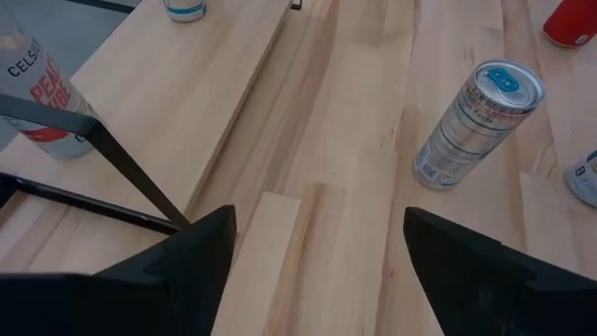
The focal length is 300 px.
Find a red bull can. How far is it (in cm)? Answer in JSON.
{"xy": [500, 94], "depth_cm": 22.6}
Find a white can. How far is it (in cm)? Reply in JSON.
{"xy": [34, 80], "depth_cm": 22.0}
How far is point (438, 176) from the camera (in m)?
0.316
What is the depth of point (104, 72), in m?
0.349
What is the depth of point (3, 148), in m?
0.298
